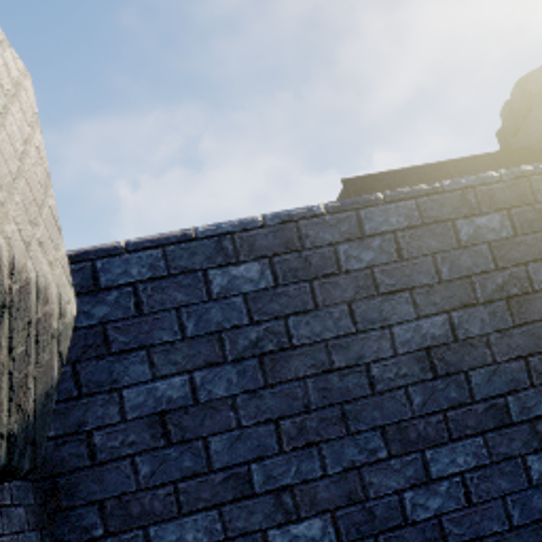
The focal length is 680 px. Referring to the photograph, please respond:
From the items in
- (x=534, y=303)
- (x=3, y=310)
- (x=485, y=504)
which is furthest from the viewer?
(x=534, y=303)

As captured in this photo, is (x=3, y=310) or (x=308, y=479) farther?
(x=308, y=479)

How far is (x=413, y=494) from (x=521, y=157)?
124ft

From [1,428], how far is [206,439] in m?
1.39

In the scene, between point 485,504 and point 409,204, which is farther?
point 409,204

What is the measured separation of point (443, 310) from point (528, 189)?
3.28 feet

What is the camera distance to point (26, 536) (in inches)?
133

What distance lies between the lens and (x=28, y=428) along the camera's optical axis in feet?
9.14

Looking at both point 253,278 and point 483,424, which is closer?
point 483,424

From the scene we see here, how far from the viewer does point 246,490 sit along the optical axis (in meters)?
3.67

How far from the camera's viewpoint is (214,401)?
3.83 meters

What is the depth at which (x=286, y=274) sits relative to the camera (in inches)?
159

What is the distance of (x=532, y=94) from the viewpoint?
36.4 metres

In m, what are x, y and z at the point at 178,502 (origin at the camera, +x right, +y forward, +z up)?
(-0.46, 3.67, -1.24)

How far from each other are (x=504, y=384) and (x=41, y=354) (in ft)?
7.99

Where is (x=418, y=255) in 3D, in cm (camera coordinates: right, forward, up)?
(90, 405, 9)

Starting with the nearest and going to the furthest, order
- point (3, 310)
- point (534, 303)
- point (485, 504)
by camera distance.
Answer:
point (3, 310)
point (485, 504)
point (534, 303)

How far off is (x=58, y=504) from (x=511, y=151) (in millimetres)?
38966

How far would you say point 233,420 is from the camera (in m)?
3.79

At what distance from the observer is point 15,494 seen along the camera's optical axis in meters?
3.39

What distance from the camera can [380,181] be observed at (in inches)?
1498

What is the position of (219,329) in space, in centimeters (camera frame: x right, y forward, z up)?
(-26, 396, -34)

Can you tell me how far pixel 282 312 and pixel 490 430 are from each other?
1385 mm
